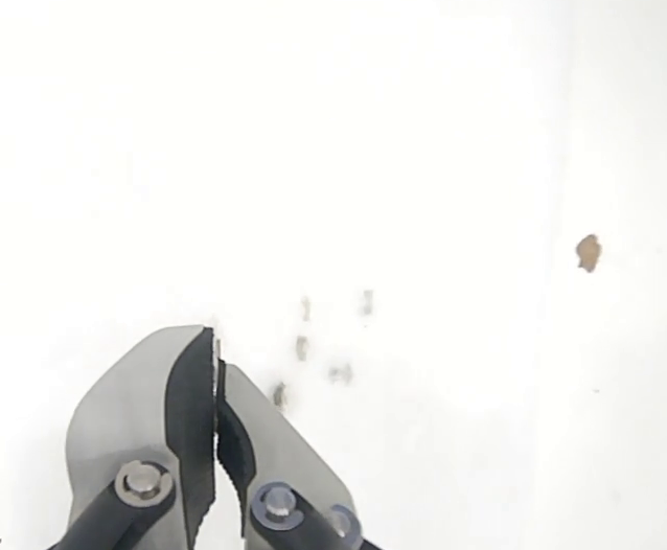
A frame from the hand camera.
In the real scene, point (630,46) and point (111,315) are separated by 8.6 in, point to point.
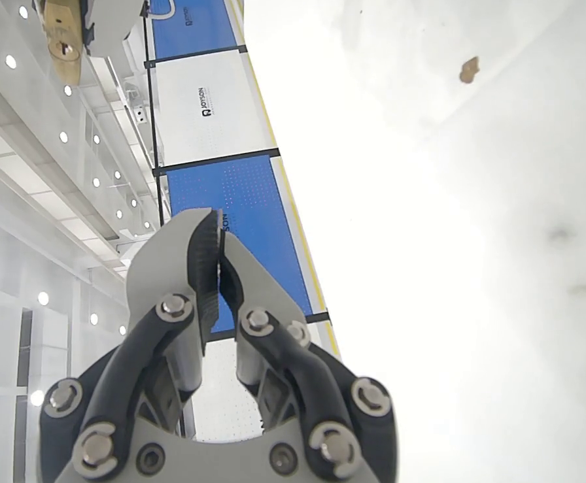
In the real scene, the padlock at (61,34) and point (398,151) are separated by 8.7 in, point to point.
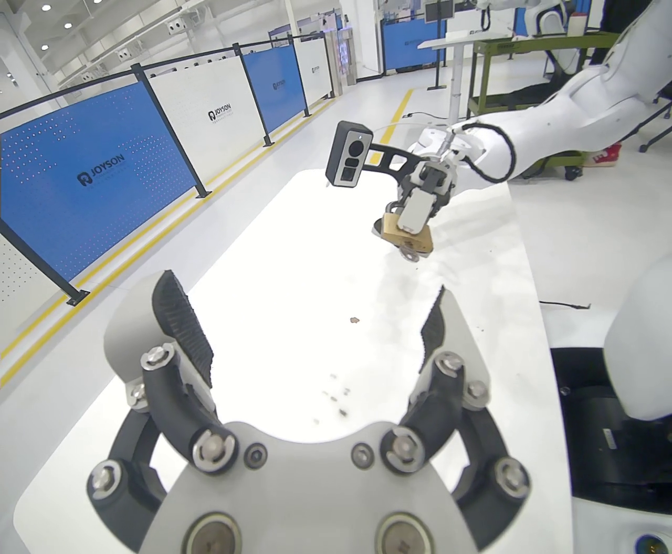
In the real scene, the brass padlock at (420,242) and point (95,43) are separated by 219.6 in, point to point.
